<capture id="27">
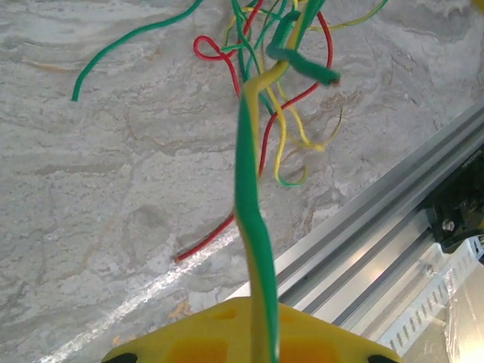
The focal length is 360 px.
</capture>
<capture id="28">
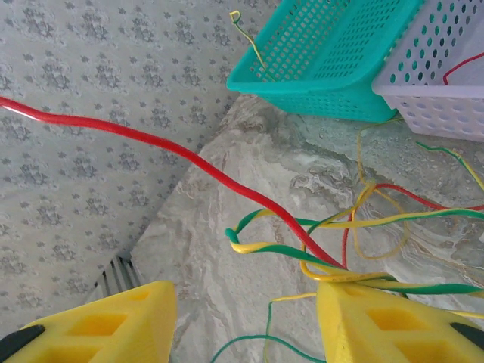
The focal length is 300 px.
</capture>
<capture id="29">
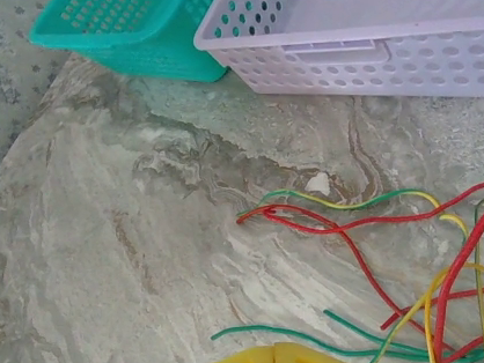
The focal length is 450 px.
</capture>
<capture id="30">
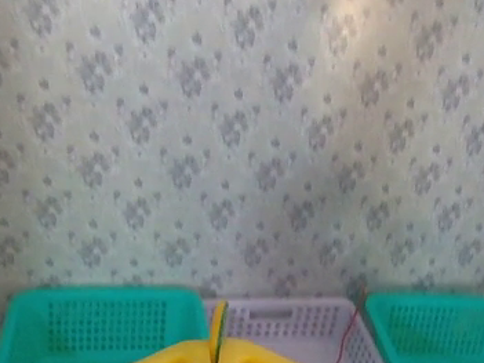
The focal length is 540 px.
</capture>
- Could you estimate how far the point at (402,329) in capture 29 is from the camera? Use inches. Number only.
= 10.0
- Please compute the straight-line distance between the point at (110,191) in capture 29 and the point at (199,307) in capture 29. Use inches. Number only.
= 7.7
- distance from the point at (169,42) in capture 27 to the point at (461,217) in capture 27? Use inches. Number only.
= 13.6
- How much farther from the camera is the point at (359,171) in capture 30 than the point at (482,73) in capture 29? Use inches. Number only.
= 19.4
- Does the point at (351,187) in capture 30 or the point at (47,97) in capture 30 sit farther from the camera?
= point at (351,187) in capture 30
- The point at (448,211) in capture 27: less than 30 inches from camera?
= Yes
